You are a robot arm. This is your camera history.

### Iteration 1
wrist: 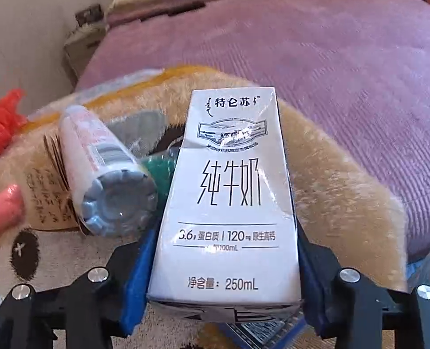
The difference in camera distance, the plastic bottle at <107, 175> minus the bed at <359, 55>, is -19 in.

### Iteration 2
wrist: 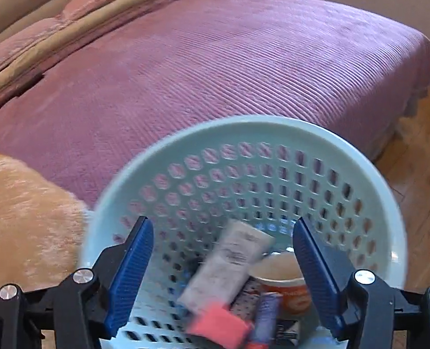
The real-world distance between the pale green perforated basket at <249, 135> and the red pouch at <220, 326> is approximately 8 in.
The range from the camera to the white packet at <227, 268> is 12 in.
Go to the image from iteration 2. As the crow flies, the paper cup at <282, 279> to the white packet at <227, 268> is 3 in.
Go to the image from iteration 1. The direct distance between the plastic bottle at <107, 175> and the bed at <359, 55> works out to 29 in.
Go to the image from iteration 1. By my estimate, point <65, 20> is 71 in from the camera.
